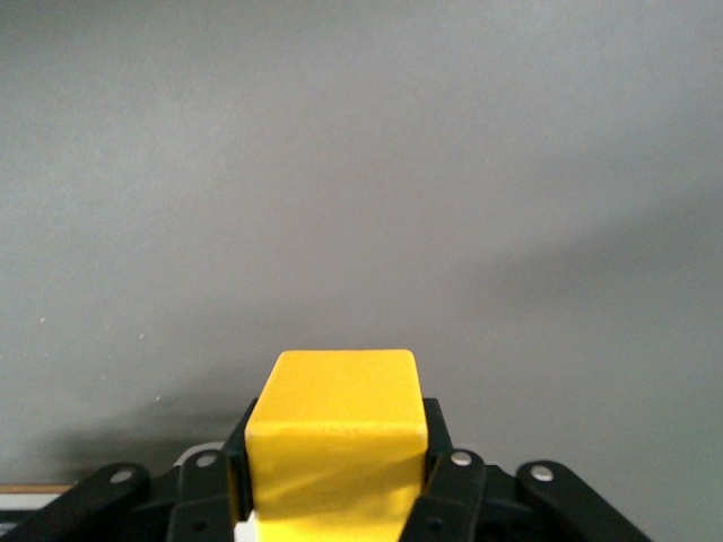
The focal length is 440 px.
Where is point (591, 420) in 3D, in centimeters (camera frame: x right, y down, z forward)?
(22.7, 14.8, 43.4)

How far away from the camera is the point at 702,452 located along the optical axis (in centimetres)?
44.5

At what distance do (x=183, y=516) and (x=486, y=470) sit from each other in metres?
0.073

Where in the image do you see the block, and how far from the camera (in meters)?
(337, 442), 0.118 meters

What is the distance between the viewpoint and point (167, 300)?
0.398 meters

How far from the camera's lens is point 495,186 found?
37.0 cm

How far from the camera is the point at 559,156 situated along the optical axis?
1.191ft

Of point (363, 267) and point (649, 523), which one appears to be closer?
point (363, 267)

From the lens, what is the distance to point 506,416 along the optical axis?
0.432m

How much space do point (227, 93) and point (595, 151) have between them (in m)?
0.306

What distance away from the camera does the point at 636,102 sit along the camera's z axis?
35.1 centimetres

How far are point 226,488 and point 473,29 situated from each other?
35.4 centimetres

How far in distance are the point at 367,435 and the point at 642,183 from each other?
0.365m

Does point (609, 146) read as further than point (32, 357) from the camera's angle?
No

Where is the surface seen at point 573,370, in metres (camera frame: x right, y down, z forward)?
(0.201, 0.095, 0.419)

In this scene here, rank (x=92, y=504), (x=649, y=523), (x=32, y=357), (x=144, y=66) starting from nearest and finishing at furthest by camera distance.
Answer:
(x=92, y=504) → (x=144, y=66) → (x=32, y=357) → (x=649, y=523)

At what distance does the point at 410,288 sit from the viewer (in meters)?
0.395

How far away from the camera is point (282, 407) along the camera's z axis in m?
0.128
